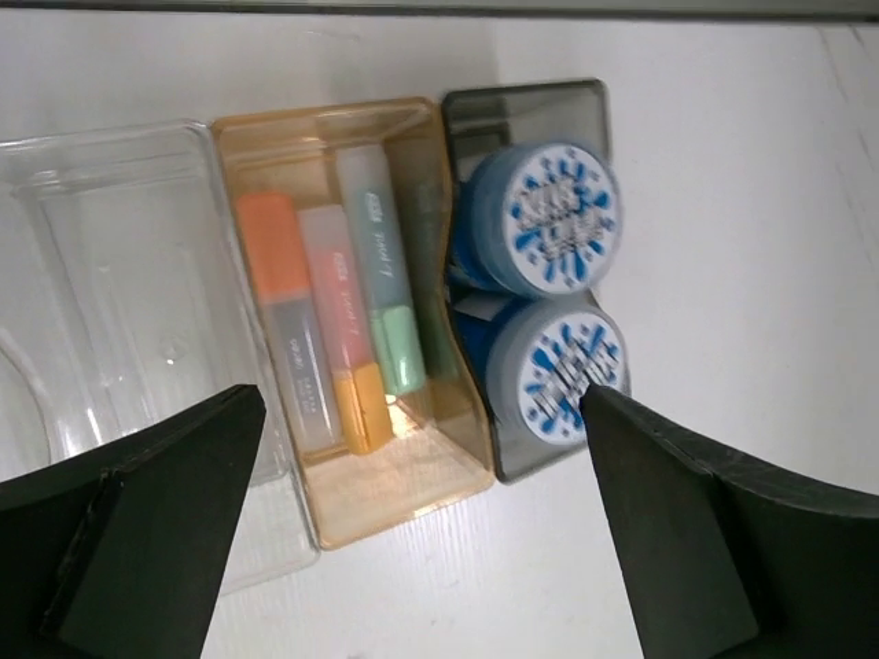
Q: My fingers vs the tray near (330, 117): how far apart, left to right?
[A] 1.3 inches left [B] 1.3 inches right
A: A
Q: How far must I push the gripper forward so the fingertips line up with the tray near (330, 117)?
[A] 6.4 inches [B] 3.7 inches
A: B
